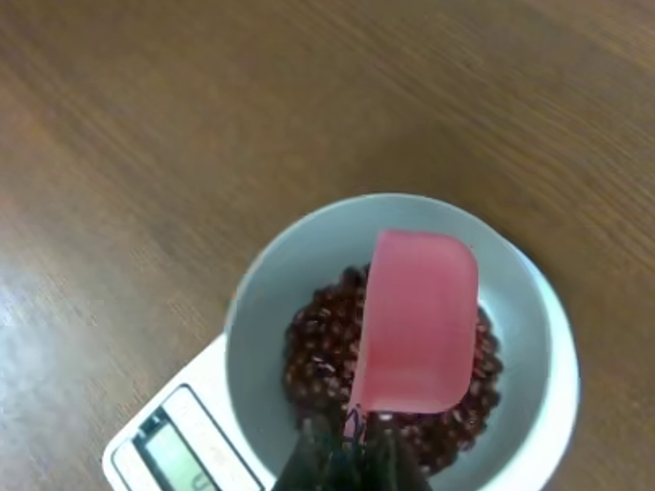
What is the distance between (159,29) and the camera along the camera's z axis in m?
0.400

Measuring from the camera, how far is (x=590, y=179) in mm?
284

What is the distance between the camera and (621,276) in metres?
0.261

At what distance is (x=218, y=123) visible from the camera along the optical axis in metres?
0.354

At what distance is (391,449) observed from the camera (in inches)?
3.09

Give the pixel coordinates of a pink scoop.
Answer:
(415, 320)

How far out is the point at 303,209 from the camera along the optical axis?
31.6cm

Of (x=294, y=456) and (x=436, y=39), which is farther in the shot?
(x=436, y=39)

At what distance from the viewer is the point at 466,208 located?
294 mm

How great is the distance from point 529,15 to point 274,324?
0.263 meters

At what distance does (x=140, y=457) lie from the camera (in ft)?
0.866

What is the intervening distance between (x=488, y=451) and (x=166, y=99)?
12.05 inches

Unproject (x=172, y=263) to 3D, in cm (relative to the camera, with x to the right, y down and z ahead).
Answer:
(-9.2, 1.1, 32.1)

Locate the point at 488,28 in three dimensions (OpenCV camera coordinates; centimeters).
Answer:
(10.5, -14.2, 33.7)

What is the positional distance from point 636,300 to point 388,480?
0.779 feet

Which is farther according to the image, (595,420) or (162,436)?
(162,436)

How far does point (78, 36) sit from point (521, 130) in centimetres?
33.7

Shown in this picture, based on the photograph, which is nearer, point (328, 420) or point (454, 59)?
point (328, 420)
